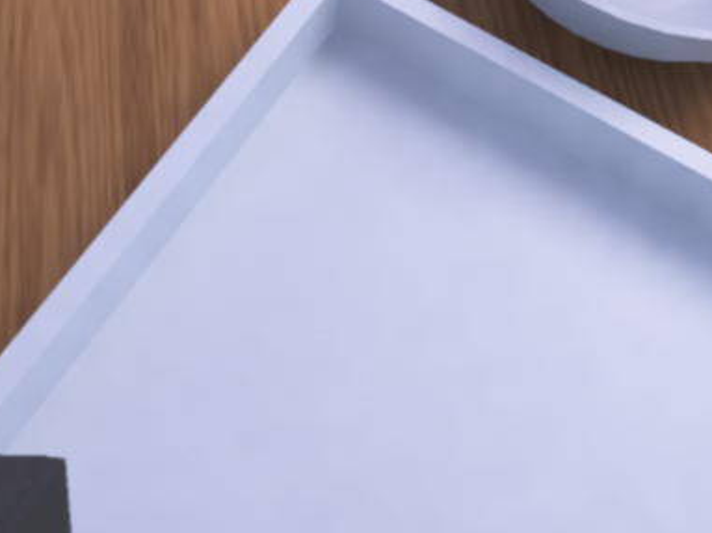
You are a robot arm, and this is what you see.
The depth at the spot at (603, 166) is 270 mm.
The tray at (460, 387) is at a depth of 244 mm.
As the crow flies, the spot at (603, 166) to the tray at (460, 387) is 81 mm.
From the viewpoint of this photo, the spot at (237, 175) is 262 mm away.
The spot at (370, 515) and the spot at (411, 429) are 24 mm apart.
The spot at (411, 429) is at a depth of 239 mm.
